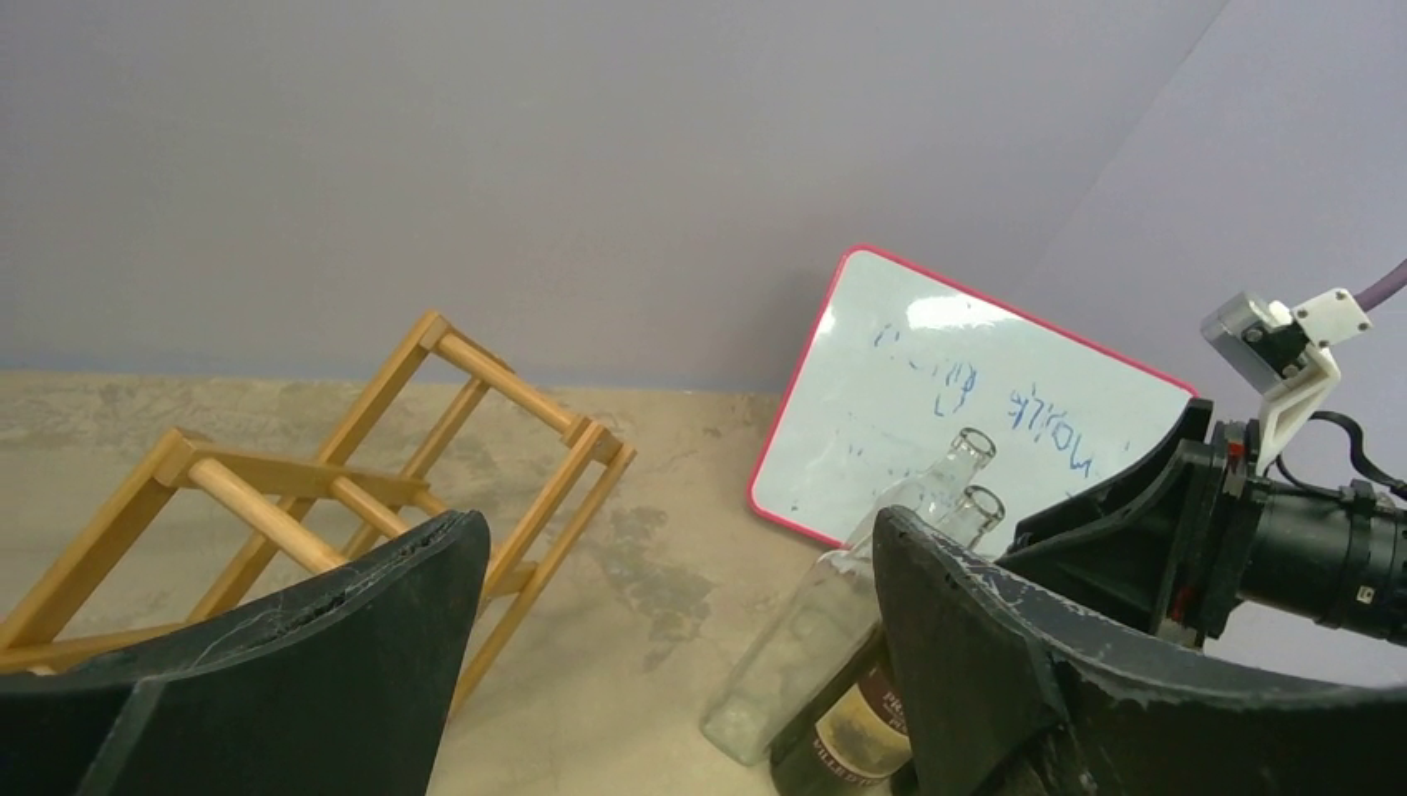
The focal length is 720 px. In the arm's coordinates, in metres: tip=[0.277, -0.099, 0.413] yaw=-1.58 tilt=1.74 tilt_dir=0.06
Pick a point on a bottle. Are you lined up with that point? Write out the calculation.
Bottle: at (813, 637)
Spot straight below the gripper: below the picture
Offset right in the picture ≈ 0.170 m
Offset up in the picture ≈ 0.174 m
Picture right, in the arm's axes = (cos(yaw), sin(yaw)) = (cos(-1.58), sin(-1.58)) = (-0.009, -1.000)
Picture up, in the arm's axes = (-sin(yaw), cos(yaw)) = (1.000, -0.009)
Move = offset right × picture right + offset up × picture up = 0.170 × (-0.009, -1.000) + 0.174 × (1.000, -0.009) = (0.172, -0.172) m
Target = tip + move = (0.277, -0.099) + (0.172, -0.172) = (0.449, -0.271) m
Distance to move = √(0.172² + (-0.172)²) = 0.243 m
Lined up (within 0.02 m)? 0.243 ≥ 0.02, so no
